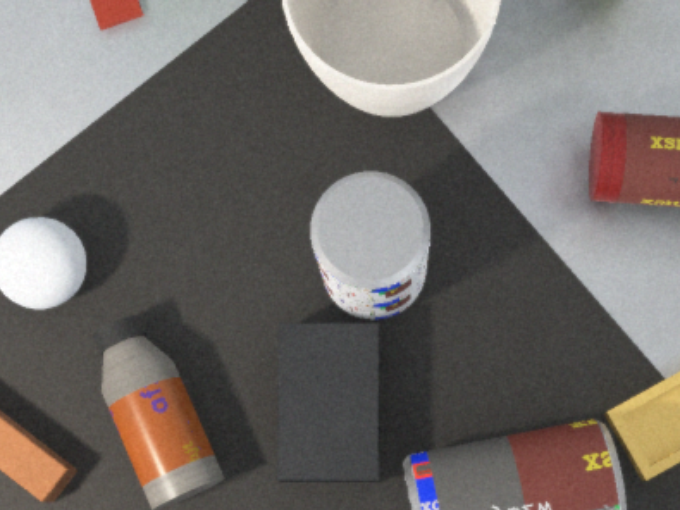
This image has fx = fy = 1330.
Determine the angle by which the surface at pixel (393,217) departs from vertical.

90 degrees

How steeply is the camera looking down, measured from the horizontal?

79 degrees

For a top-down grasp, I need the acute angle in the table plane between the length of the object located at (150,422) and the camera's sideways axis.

66 degrees

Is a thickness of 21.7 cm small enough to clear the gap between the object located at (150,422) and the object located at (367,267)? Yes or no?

no

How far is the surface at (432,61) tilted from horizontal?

0 degrees

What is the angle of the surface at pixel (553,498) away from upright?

75 degrees

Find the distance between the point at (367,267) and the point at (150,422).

17.0 cm

